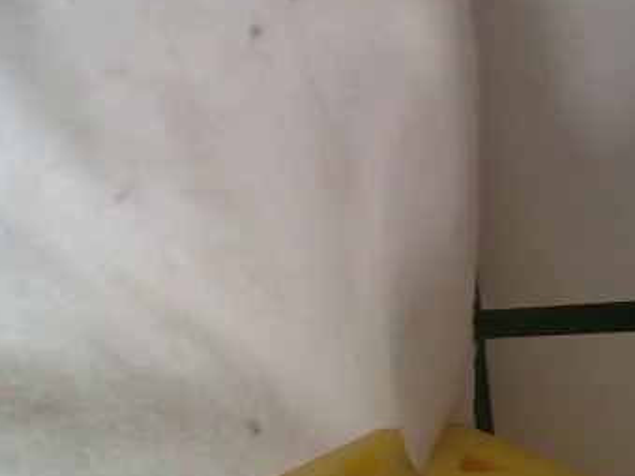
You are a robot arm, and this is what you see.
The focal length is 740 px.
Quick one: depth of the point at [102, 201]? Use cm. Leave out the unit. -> 12.9
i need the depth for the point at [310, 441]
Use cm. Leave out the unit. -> 11.5
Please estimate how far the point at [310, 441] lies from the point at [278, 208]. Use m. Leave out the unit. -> 0.036
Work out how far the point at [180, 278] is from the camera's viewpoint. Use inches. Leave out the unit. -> 4.9
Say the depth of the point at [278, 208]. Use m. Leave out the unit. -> 0.117
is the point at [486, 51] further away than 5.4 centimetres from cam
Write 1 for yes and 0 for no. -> 1
